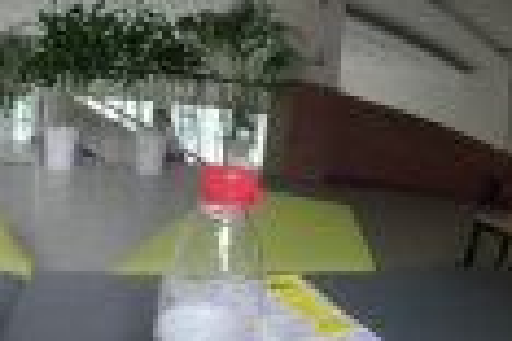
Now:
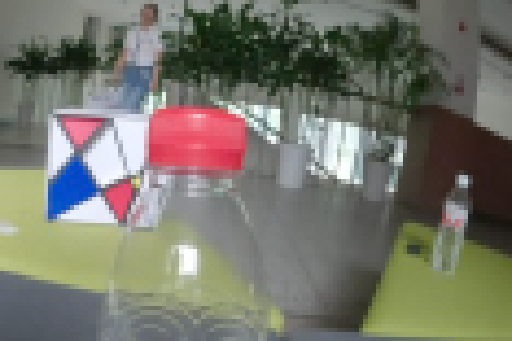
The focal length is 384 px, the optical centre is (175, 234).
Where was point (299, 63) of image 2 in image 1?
[150, 54]
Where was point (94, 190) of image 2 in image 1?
out of view
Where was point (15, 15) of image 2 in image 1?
out of view
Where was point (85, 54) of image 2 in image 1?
out of view
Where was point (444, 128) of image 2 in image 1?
[304, 101]
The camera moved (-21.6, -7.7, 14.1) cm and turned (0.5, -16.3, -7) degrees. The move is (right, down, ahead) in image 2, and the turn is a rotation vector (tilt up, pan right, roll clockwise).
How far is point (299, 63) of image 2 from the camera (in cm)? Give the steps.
Match in image 1: (150, 54)
Lens distortion: too large to triangulate
Estimated depth ≈ 316.5 cm
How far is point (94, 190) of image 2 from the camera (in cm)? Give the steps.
Match in image 1: out of view, so can't triangulate
Estimated depth ≈ 71.3 cm
